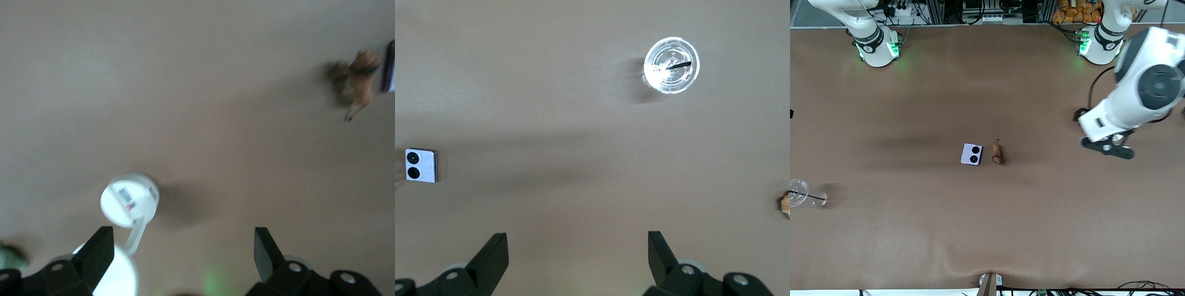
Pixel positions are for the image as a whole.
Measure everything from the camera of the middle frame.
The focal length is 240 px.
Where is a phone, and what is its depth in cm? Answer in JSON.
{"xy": [422, 165], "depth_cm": 60.6}
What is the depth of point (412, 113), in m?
0.598
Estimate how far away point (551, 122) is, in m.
0.588
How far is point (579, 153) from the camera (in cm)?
60.0
